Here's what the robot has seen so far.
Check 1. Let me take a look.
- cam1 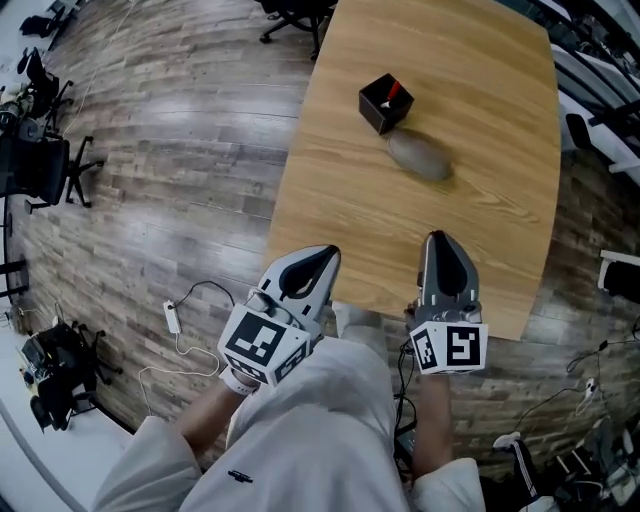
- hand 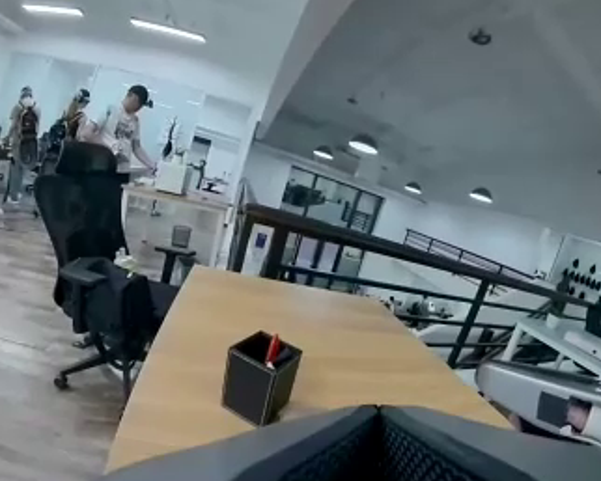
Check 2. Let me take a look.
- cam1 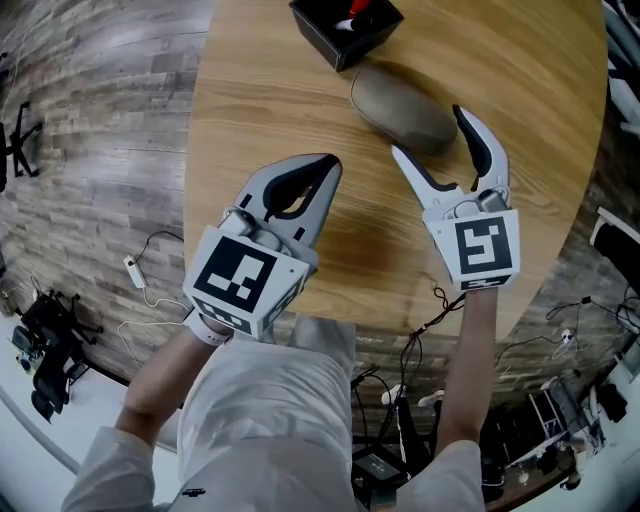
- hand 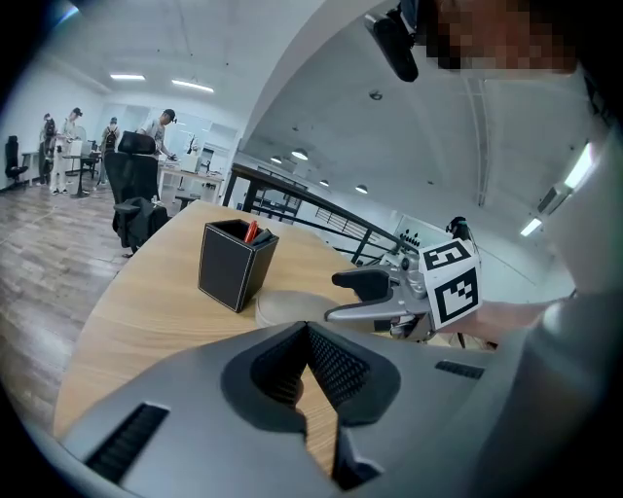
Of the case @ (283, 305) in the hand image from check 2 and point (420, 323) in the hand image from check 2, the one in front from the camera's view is point (420, 323) in the hand image from check 2.
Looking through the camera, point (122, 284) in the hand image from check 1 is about 40.8 inches away.
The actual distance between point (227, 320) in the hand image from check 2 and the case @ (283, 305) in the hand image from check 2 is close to 3.7 inches.
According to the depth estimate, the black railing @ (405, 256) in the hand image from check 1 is 55.9 inches from the camera.
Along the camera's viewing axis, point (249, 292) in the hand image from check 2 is 9.0 inches out.
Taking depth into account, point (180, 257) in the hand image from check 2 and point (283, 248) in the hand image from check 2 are 14.3 inches apart.
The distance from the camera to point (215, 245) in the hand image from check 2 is 7.4 inches.
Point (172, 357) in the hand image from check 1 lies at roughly 21.8 inches from the camera.
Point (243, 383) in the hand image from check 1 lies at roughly 16.7 inches from the camera.
